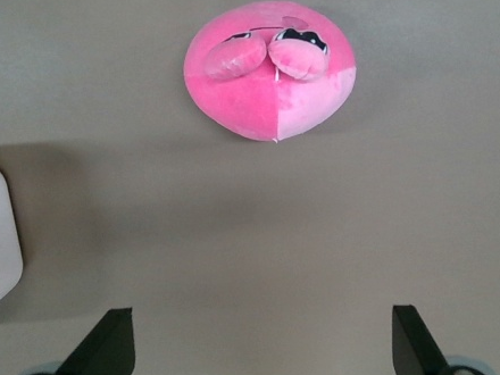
Does the toy at (271,66) surpass 0.08 m in width? Write 1 for yes and 0 for no.
=> 1
What's the depth of the toy at (271,66) in this frame?
=> approximately 0.415 m
